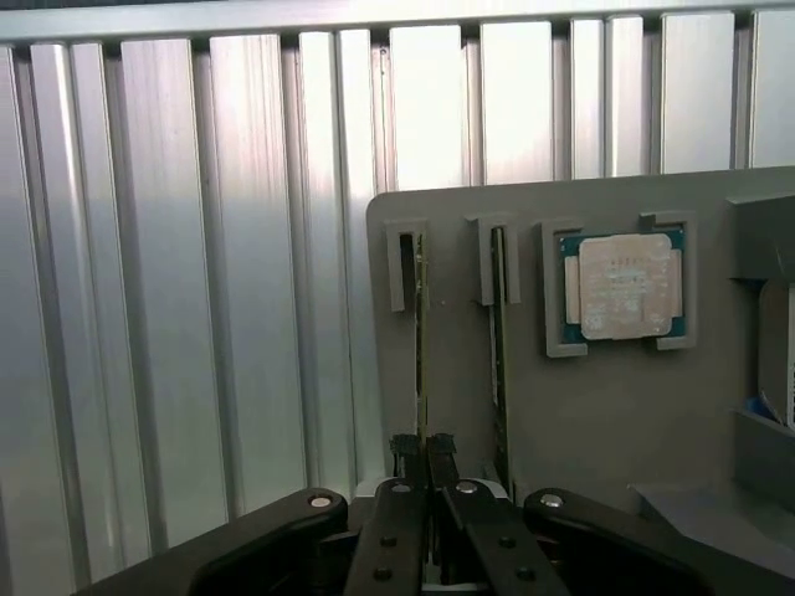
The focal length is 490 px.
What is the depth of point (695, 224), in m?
0.201
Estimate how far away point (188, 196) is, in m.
0.223
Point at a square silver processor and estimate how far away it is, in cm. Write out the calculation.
Position in the image: (625, 278)
Edges: (565, 288), (680, 284)
Size in the image = sqrt((680 - 565)^2 + (288 - 284)^2) = 115 px
True size ≈ 4.8 cm
Depth = focal length * true size / size in the image = 490 * 4.8 / 115 = 20.5 cm
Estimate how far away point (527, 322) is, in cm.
21.5
